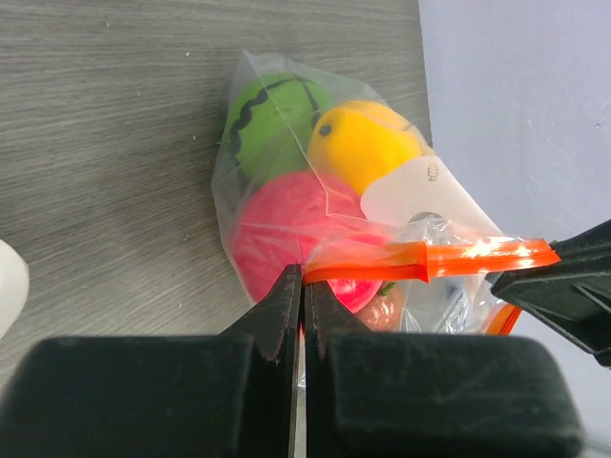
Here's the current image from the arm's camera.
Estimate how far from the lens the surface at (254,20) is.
Looks like 30.7 cm.
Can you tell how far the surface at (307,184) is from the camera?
Roughly 18.3 cm.
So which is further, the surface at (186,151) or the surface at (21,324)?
That's the surface at (186,151).
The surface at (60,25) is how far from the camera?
Looks like 20.2 cm.
